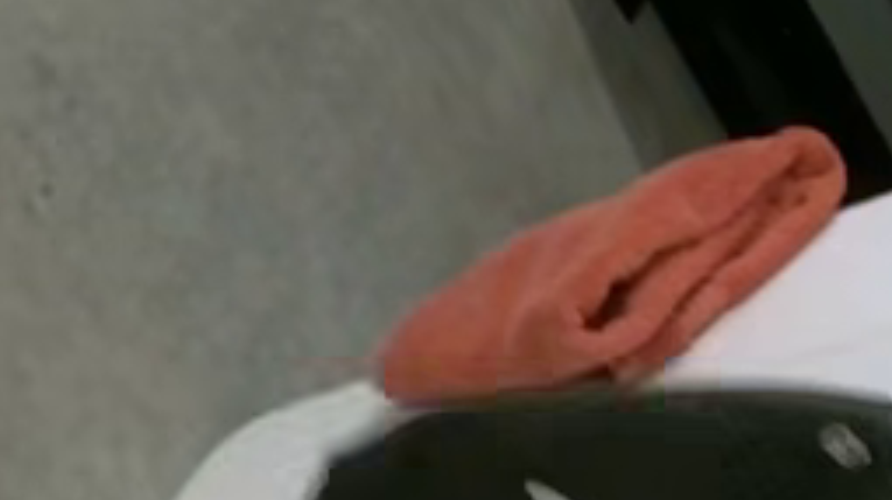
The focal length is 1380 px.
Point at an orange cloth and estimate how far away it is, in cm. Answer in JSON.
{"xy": [599, 295], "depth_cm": 67.0}
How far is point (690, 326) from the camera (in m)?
0.678
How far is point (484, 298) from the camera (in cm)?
74.4
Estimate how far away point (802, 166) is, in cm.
72.8
